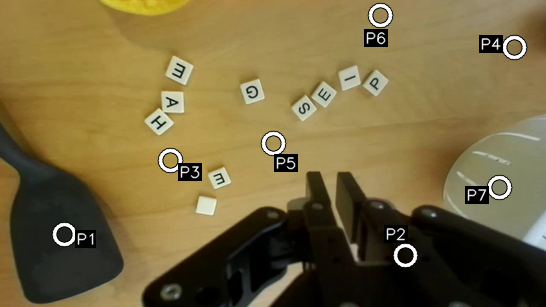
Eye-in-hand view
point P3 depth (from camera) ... 306 mm
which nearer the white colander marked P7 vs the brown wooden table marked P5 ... the white colander
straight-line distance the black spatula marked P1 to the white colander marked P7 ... 373 mm
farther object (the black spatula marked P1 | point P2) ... the black spatula marked P1
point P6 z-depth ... 283 mm
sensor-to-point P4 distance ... 311 mm
